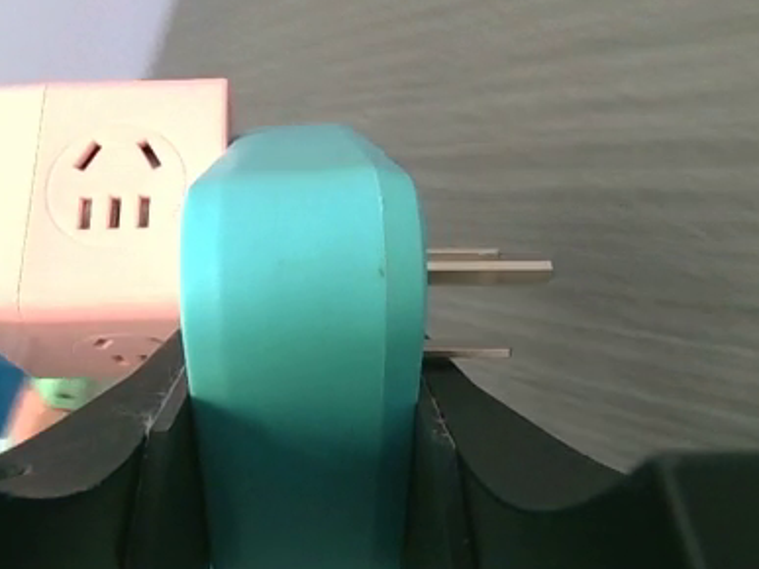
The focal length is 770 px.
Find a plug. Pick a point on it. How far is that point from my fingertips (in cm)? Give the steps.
Where the fingertips would meet: at (310, 343), depth ≈ 14.9 cm
Plug: at (61, 281), depth ≈ 16.0 cm
Ahead = object depth - fingertip depth = 16.0 - 14.9 = 1.1 cm
Right of the fingertips ≈ -5.2 cm
Down from the fingertips ≈ -1.1 cm
Total distance = √(ahead² + right² + down²) = √(1.1² + (-5.2)² + (-1.1)²) = 5.4 cm
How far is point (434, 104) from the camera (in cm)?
33.3
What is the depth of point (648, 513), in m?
0.04
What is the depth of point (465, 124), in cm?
31.2
